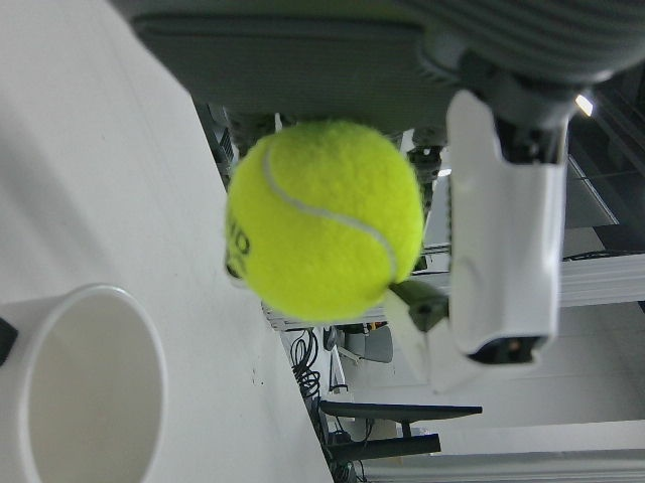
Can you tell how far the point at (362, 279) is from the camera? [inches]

4.3 inches.

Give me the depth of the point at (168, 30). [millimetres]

Estimated at 76 millimetres.

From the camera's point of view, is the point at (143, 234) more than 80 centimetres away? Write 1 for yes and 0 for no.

0

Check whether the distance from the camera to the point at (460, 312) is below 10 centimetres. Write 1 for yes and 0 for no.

1

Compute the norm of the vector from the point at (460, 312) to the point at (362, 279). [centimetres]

Just about 2.9 centimetres.

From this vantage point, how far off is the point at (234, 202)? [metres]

Estimated at 0.113 metres.

